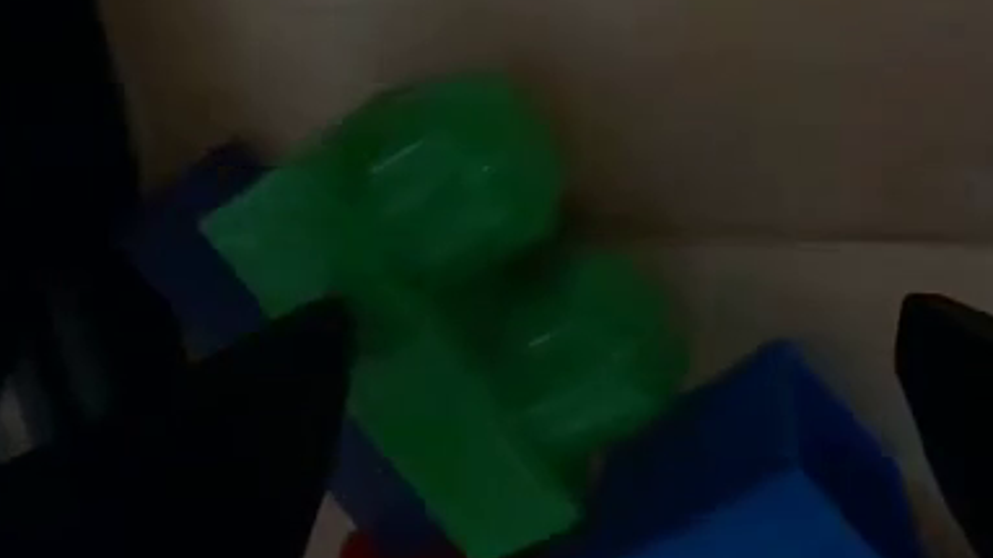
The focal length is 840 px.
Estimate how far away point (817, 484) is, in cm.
11.0
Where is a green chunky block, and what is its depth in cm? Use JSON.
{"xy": [460, 307], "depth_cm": 11.9}
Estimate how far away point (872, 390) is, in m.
0.14
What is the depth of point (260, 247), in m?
0.12
